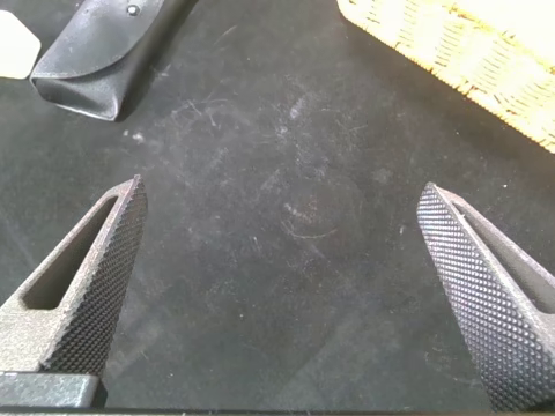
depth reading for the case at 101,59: 0.29 metres.
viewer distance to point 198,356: 0.25 metres.
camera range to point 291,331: 0.24 metres.
